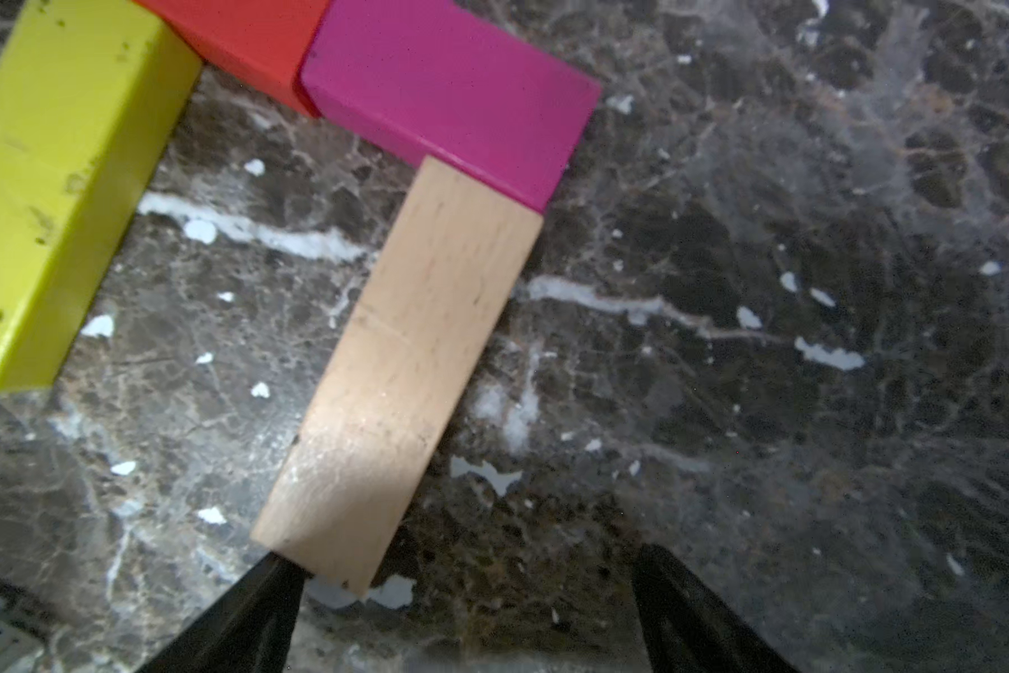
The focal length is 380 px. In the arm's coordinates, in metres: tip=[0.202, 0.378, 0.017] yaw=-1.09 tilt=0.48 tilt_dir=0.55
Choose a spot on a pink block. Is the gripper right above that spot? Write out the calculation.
Pink block: pixel (416, 75)
Where the gripper would land: (468, 553)
Offset right in the picture ≈ -0.011 m
Offset up in the picture ≈ 0.105 m
Picture right, in the arm's axes = (cos(yaw), sin(yaw)) = (cos(-1.09), sin(-1.09)) = (0.462, -0.887)
Picture up, in the arm's axes = (-sin(yaw), cos(yaw)) = (0.887, 0.462)
Move = offset right * picture right + offset up * picture up = -0.011 * (0.462, -0.887) + 0.105 * (0.887, 0.462) = (0.088, 0.058) m
Goal = tip + move = (0.202, 0.378) + (0.088, 0.058) = (0.290, 0.436) m
Distance to move = sqrt(0.088^2 + 0.058^2) = 0.105 m
Lined up (within 0.02 m)? 0.105 >= 0.02, so no
